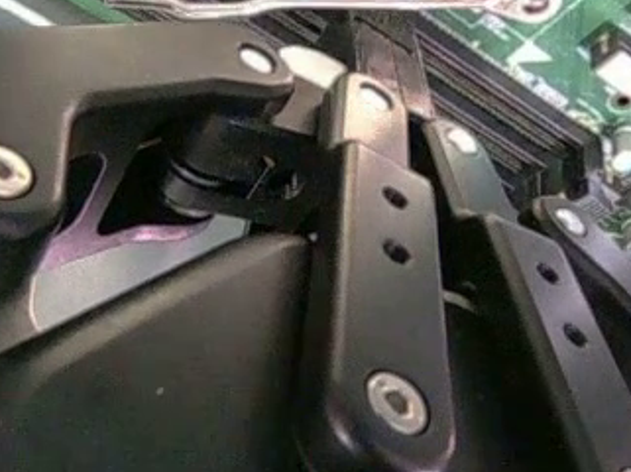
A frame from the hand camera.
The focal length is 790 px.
Question: Please report the distance between the lens and the spot at (482, 95). Report lengths in mm. Answer in JSON.
Answer: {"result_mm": 168}

Question: Based on this photo, what's the distance between the spot at (114, 343) and the spot at (574, 345) (mm)? Answer in JSON.
Answer: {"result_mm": 46}

Question: what depth is the spot at (260, 335) at
Report lengths in mm. Answer in JSON.
Answer: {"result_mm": 69}

